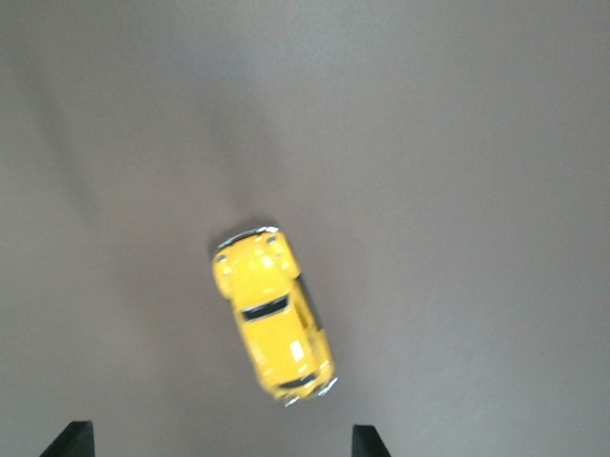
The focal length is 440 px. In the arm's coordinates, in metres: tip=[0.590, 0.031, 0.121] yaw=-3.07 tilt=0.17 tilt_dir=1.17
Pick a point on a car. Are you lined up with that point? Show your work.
Car: pixel (273, 314)
Going straight down, the gripper lands at: (247, 336)
Offset right in the picture ≈ 0.015 m
Offset up in the picture ≈ 0.014 m
Picture right, in the arm's axes = (cos(yaw), sin(yaw)) = (cos(-3.07), sin(-3.07)) = (-0.997, -0.072)
Picture up, in the arm's axes = (-sin(yaw), cos(yaw)) = (0.072, -0.997)
Move = offset right × picture right + offset up × picture up = 0.015 × (-0.997, -0.072) + 0.014 × (0.072, -0.997) = (-0.014, -0.015) m
Goal = tip + move = (0.590, 0.031) + (-0.014, -0.015) = (0.576, 0.016) m
Length of the move = √((-0.014)² + (-0.015)²) = 0.021 m
Lined up (within 0.02 m)? 0.021 ≥ 0.02, so no
